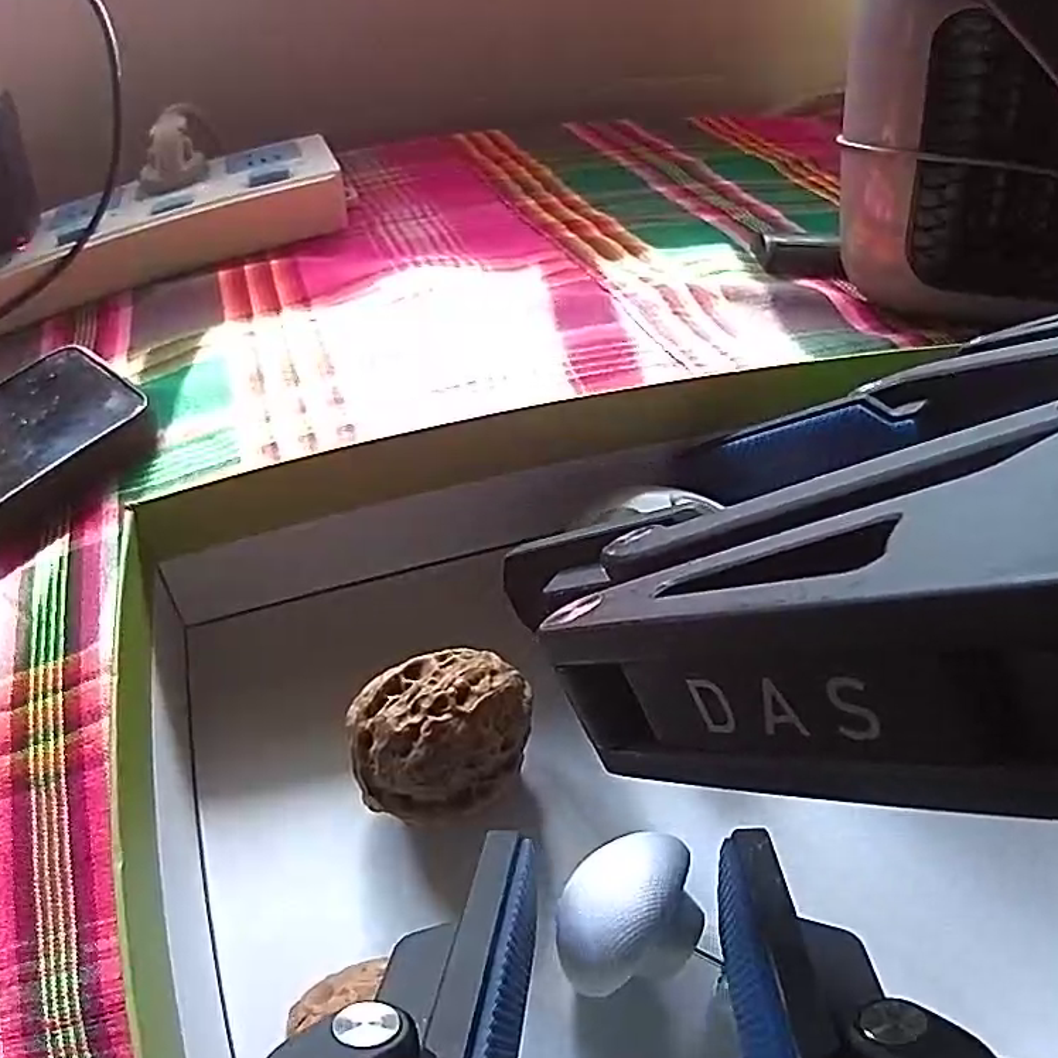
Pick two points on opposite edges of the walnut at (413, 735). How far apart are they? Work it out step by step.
Real size ≈ 2.9 cm
Edges: (348, 746), (532, 717)
Apparent size = √((532 − 348)² + (746 − 717)²) = 186 px
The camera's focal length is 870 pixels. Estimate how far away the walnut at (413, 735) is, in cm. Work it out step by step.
Distance = focal length × real size / apparent size = 870 × 2.9 / 186 = 13.6 cm
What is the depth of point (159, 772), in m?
0.126
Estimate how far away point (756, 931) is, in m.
0.093
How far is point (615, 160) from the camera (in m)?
0.381
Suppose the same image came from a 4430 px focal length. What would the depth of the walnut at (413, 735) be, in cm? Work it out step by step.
Distance = focal length × real size / apparent size = 4430 × 2.9 / 186 = 69.1 cm
